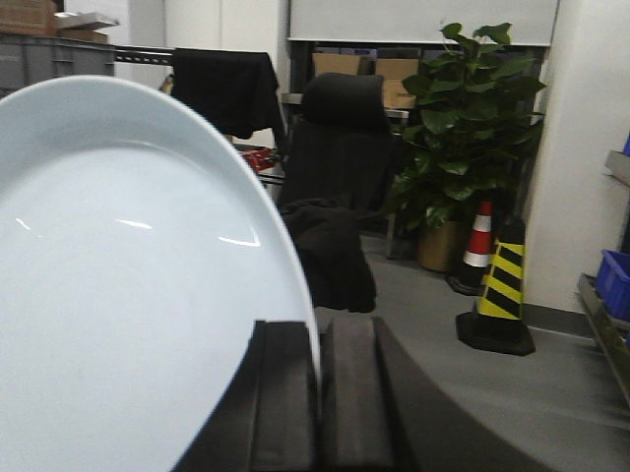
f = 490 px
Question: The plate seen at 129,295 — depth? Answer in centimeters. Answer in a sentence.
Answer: It's 16 centimeters away.

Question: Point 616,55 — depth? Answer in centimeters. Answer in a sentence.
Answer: It's 196 centimeters away.

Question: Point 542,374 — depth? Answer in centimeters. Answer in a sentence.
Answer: It's 194 centimeters away.

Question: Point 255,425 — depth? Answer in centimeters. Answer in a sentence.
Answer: It's 8 centimeters away.

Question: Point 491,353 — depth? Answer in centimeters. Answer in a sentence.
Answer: It's 207 centimeters away.

